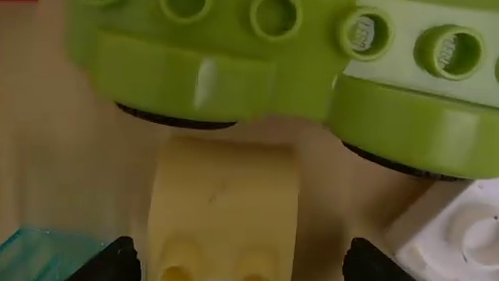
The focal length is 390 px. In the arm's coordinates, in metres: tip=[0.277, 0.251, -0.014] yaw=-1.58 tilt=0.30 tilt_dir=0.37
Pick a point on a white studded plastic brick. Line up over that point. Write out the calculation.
White studded plastic brick: pixel (486, 246)
Spot straight below the gripper: (240, 260)
Gap right in the image ≈ 0.057 m
Gap up in the image ≈ 0.005 m
Image right, in the arm's axes = (cos(yaw), sin(yaw)) = (cos(-1.58), sin(-1.58)) = (-0.009, -1.000)
Image up, in the arm's axes = (-sin(yaw), cos(yaw)) = (1.000, -0.009)
Move = gap right × image right + gap up × image up = 0.057 × (-0.009, -1.000) + 0.005 × (1.000, -0.009) = (0.004, -0.057) m
Target = tip + move = (0.277, 0.251) + (0.004, -0.057) = (0.281, 0.194) m
Length of the move = √(0.004² + (-0.057)²) = 0.057 m
Lined up before the move (within 0.02 m)? 0.057 ≥ 0.02, so no
